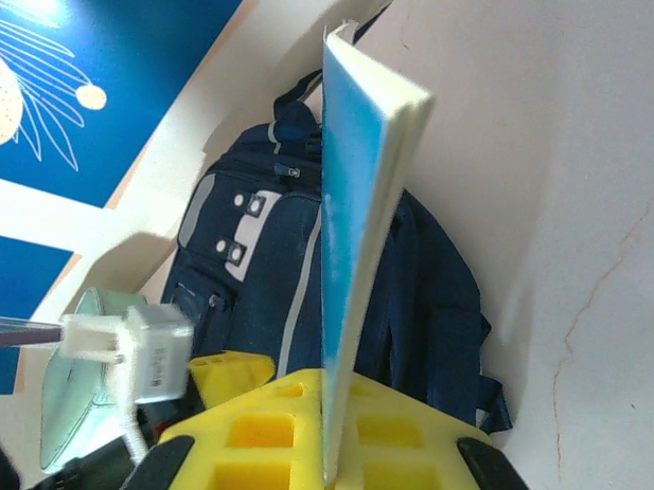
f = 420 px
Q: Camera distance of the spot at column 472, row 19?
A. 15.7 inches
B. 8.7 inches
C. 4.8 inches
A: A. 15.7 inches
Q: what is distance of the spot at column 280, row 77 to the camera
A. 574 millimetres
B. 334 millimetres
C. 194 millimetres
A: A. 574 millimetres
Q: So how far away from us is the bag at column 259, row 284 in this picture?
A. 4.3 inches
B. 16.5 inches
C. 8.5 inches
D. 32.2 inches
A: B. 16.5 inches
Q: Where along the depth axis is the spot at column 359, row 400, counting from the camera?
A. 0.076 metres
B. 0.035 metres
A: A. 0.076 metres
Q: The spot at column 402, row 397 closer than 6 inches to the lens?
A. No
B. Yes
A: B. Yes
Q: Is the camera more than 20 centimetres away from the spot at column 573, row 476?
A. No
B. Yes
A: B. Yes
